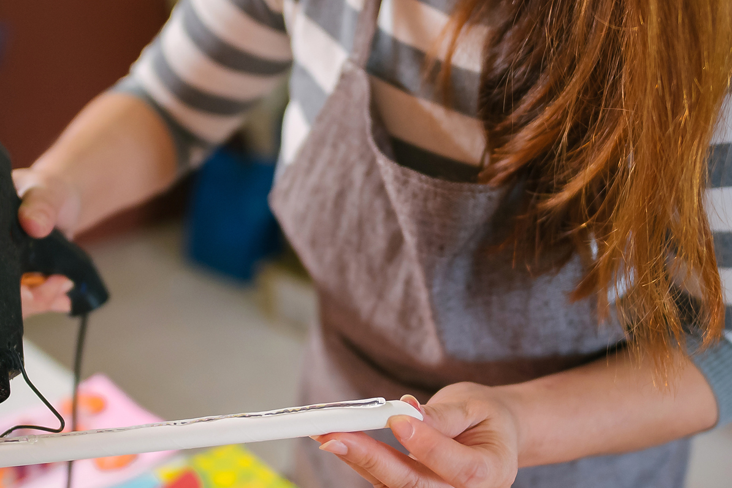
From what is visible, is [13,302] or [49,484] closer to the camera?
[13,302]

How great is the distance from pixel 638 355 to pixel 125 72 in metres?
3.05

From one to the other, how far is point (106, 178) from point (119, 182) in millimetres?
16

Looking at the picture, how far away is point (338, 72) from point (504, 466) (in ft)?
1.25

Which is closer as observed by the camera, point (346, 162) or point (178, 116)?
point (346, 162)

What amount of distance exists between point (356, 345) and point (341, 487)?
0.17m

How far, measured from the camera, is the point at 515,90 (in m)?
0.60

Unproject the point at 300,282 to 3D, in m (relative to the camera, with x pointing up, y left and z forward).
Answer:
(-0.13, 0.21, 2.63)

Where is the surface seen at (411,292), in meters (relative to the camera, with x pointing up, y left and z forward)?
(-0.04, -0.04, 0.67)

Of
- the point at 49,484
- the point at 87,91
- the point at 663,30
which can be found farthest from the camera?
the point at 87,91

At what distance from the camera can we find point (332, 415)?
0.46 m

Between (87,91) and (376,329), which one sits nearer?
(376,329)

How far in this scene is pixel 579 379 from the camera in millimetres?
609

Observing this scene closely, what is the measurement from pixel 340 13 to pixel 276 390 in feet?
5.61

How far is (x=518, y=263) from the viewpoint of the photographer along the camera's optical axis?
63cm

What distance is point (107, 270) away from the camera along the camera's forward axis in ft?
10.3

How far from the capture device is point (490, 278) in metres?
0.65

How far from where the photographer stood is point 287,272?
2.69 m

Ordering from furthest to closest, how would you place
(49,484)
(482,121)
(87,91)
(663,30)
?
1. (87,91)
2. (49,484)
3. (482,121)
4. (663,30)

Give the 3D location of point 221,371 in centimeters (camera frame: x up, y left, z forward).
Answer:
(-39, 44, 242)

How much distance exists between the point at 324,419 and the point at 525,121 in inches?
10.6

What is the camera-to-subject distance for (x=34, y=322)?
7.51 feet

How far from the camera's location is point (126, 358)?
245cm
